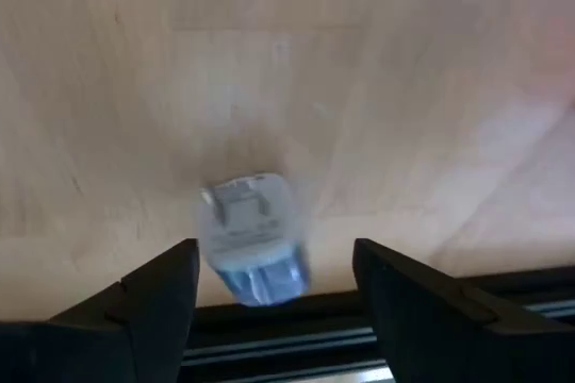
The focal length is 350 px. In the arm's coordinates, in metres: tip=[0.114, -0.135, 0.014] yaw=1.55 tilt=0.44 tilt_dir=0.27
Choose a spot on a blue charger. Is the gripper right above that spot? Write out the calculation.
Blue charger: at (249, 236)
Spot straight below the gripper: (269, 224)
Offset right in the picture: about -0.007 m
Offset up in the picture: about -0.001 m
Picture right, in the arm's axes = (cos(yaw), sin(yaw)) = (cos(1.55), sin(1.55)) = (0.021, 1.000)
Picture up, in the arm's axes = (-sin(yaw), cos(yaw)) = (-1.000, 0.021)
Move = offset right * picture right + offset up * picture up = -0.007 * (0.021, 1.000) + (-0.001) * (-1.000, 0.021) = (0.001, -0.007) m
New position = tip + move = (0.114, -0.135) + (0.001, -0.007) = (0.115, -0.142) m
Length of the move = sqrt(0.001^2 + (-0.007)^2) = 0.007 m
Lined up (within 0.02 m)? 0.007 < 0.02, so yes
